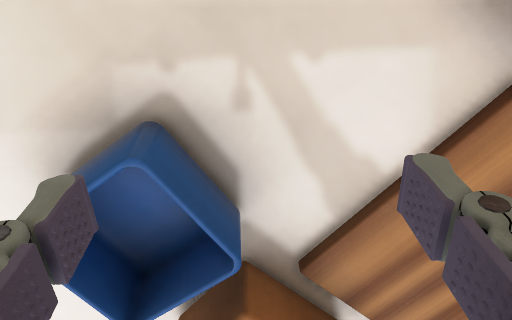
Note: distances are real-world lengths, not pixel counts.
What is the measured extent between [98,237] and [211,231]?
0.096 meters

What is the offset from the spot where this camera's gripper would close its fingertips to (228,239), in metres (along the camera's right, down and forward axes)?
(-0.012, 0.033, 0.080)

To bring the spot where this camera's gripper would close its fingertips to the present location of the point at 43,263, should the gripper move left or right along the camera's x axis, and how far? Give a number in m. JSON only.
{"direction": "left", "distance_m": 0.058}

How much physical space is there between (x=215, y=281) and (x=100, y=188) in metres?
0.091

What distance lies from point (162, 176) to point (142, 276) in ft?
0.373

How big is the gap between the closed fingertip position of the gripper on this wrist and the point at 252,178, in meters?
0.114

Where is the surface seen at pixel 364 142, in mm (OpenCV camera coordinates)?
(66, -11, 245)

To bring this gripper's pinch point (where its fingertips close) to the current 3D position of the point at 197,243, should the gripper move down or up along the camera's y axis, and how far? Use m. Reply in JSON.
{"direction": "down", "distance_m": 0.045}

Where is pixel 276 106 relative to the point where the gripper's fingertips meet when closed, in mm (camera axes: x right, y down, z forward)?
(15, -41, 91)

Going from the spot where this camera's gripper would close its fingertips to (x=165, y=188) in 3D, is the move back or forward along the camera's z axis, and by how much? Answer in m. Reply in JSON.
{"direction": "forward", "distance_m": 0.056}

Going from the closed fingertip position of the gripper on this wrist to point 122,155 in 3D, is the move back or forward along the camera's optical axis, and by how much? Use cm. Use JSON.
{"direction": "forward", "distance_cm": 5.4}

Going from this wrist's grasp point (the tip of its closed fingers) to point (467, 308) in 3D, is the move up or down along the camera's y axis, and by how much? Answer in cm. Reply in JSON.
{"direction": "down", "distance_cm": 2.7}

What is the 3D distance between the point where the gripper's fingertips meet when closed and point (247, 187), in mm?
117

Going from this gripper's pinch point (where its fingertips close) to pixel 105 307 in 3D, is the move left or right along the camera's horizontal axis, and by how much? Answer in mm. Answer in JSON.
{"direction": "left", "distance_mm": 85}

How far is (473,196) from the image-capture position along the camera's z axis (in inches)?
4.33

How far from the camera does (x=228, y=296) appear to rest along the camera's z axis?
0.877 feet

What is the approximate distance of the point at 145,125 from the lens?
0.221 m

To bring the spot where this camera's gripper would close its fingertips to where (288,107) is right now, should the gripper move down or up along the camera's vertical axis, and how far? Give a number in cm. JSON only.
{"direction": "up", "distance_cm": 4.1}

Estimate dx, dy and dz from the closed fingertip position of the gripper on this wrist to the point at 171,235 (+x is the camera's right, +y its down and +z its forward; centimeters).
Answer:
(-5.3, 3.9, 12.7)

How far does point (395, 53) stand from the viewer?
0.220 meters
